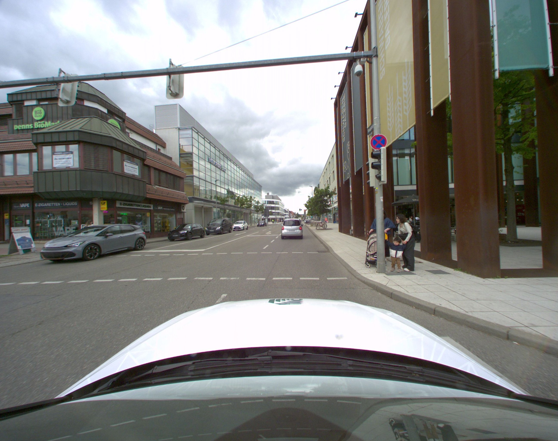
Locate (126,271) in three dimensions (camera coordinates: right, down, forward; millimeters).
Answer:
(-4917, 1621, 6548)

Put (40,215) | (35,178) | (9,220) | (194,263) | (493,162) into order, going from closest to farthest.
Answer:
(493,162), (194,263), (35,178), (9,220), (40,215)

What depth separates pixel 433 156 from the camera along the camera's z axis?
6.67m

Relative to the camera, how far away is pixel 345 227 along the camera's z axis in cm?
1864

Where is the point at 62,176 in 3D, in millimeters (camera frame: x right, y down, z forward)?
(-14433, -2739, 13667)

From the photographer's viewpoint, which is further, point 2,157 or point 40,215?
point 40,215

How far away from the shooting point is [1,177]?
1517cm

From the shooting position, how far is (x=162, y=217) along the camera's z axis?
944 inches

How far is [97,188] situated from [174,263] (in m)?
11.5

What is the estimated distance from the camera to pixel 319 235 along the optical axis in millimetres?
16783

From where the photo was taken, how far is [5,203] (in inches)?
604

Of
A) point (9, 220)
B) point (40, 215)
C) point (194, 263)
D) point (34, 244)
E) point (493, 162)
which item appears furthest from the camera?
point (40, 215)

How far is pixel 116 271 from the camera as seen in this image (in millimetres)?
6634

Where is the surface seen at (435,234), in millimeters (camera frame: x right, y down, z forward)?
(4872, 489, 6665)

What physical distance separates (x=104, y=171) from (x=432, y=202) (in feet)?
62.1

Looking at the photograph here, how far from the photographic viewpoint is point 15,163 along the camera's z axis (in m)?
15.3

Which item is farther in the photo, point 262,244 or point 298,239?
point 298,239

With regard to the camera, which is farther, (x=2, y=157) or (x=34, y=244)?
(x=2, y=157)

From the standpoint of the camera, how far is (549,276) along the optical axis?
14.6ft

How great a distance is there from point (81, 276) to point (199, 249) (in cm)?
505

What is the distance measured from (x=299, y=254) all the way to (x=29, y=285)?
8132 mm

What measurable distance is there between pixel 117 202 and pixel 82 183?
9.35 ft

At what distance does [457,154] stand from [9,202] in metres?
26.6
